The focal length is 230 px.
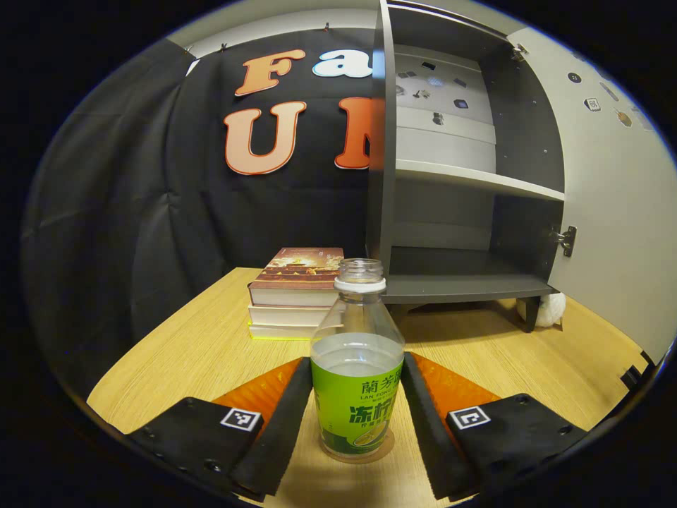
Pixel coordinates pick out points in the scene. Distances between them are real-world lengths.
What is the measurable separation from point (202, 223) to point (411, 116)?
88.4 centimetres

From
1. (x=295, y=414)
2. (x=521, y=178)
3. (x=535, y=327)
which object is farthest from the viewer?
(x=521, y=178)

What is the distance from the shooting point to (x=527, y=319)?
1.101ft

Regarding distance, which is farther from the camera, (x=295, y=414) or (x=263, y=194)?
(x=263, y=194)

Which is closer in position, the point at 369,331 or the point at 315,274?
the point at 369,331

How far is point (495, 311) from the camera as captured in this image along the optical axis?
1.469 feet

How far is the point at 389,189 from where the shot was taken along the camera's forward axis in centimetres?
27.5

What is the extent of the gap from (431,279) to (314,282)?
0.683ft

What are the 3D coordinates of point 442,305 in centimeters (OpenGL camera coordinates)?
(25.5, -14.5, -49.8)

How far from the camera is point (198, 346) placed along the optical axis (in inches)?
13.44

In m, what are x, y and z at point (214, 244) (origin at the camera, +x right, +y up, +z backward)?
(-0.542, 0.048, -0.871)

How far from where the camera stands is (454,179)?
0.311 metres

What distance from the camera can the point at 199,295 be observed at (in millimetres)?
550

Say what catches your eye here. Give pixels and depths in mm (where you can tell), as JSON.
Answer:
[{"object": "bottle", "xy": [357, 367], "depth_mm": 105}, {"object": "coaster", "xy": [368, 458]}, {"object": "cabinet", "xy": [469, 212], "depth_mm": 522}]

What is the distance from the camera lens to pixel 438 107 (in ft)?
1.506

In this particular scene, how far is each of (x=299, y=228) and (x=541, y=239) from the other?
72.1 centimetres

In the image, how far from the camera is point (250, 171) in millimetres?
722

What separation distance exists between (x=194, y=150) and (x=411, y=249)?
92.4 centimetres
